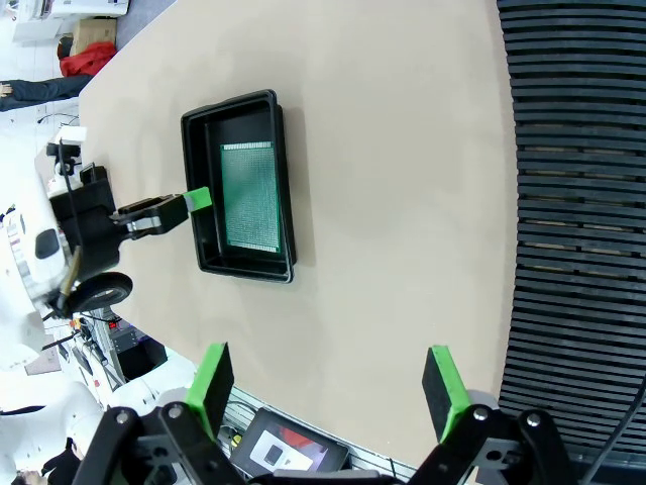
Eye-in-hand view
<question>Estimate the distance between the camera and the spot at pixel (379, 336). (Unit: mm) Roughly is fine. Answer in a sentence.</question>
<answer>I'd estimate 340 millimetres.</answer>
<question>Which one is more distant from the lens: the spot at pixel (180, 13) or the spot at pixel (577, 449)? Answer in a sentence.</question>
<answer>The spot at pixel (180, 13) sits farther back.</answer>
<question>How far into the scene is the spot at pixel (270, 396), counting from the camera (mm)? Roughly is fine. Answer in a sentence.</question>
<answer>I'd say 485 millimetres.</answer>
<question>Distance of the spot at pixel (134, 398) from the lens (mm)? Roughly is fine. Answer in a sentence.</question>
<answer>It's about 777 millimetres away.</answer>
<question>What distance separates the spot at pixel (543, 451) from the camera (mm)? Roughly is fine. Answer in a sentence.</question>
<answer>It's roughly 73 millimetres from the lens.</answer>
<question>I want to know how far the spot at pixel (458, 14) is from the camera. (Unit: mm) Roughly is fine. Answer in a sentence.</question>
<answer>I'd estimate 214 millimetres.</answer>
<question>What's the distance between the spot at pixel (180, 13) and the spot at pixel (543, 451) (mm)? Roughly is fine. Answer in a sentence.</question>
<answer>That's roughly 574 millimetres.</answer>
